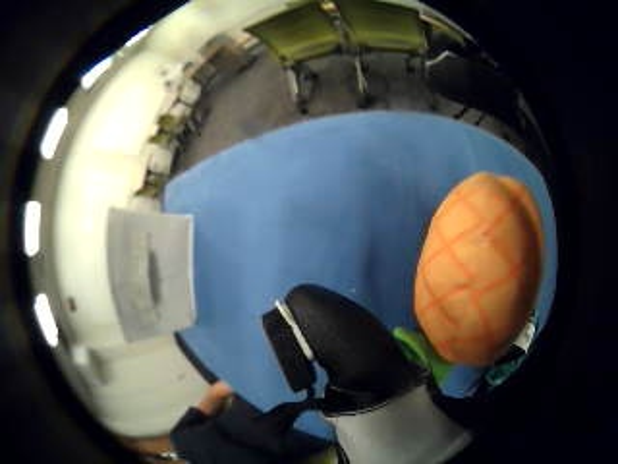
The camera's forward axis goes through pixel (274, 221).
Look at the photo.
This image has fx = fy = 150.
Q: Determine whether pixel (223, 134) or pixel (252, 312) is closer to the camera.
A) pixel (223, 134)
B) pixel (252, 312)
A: B) pixel (252, 312)
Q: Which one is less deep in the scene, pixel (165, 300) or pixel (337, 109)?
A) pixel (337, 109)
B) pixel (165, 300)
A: B) pixel (165, 300)
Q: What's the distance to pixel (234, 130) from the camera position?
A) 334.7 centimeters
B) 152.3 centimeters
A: B) 152.3 centimeters
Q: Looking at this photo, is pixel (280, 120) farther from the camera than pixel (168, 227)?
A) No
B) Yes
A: B) Yes
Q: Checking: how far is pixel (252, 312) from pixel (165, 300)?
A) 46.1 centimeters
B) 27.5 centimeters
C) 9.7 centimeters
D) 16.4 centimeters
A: D) 16.4 centimeters
